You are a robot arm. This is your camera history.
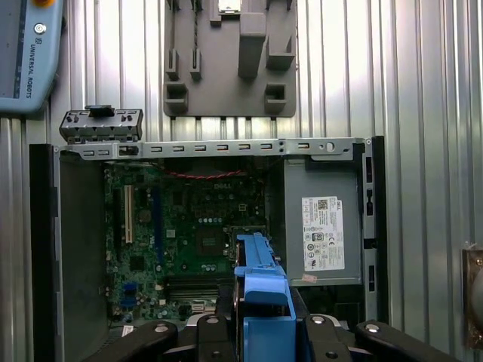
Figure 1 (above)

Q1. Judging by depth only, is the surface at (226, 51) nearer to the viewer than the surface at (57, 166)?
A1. no

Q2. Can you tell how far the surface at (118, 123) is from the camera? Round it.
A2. approximately 34 cm

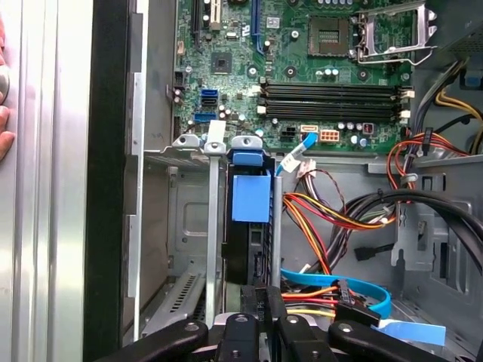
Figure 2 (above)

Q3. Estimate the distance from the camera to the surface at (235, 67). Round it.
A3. approximately 31 cm

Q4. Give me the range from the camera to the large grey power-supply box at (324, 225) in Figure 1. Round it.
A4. approximately 31 cm

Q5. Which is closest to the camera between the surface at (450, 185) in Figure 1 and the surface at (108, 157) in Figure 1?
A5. the surface at (108, 157) in Figure 1

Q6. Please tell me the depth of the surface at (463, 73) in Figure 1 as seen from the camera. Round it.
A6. approximately 48 cm

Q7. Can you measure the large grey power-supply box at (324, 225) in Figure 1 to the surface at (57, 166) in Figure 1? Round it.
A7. approximately 28 cm

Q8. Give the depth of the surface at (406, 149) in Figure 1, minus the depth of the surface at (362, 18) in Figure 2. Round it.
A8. 18 cm

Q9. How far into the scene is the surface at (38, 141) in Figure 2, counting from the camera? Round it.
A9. approximately 33 cm

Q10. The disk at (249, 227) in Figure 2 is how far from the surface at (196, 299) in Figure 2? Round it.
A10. approximately 10 cm

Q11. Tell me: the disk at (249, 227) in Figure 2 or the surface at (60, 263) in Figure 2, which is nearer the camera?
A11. the disk at (249, 227) in Figure 2

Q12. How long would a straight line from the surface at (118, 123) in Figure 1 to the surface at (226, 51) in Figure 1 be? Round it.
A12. approximately 22 cm

